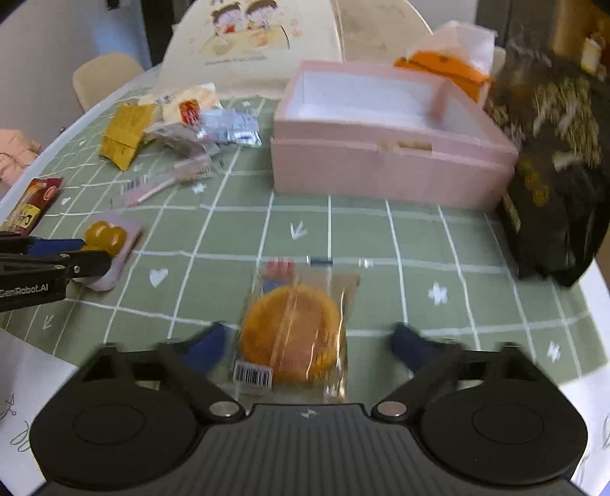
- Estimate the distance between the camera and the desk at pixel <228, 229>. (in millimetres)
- approximately 207 mm
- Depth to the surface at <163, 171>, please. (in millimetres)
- approximately 259 mm
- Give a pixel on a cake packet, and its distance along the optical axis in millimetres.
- <293, 331>, 127 mm
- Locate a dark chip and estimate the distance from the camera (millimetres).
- not in the image
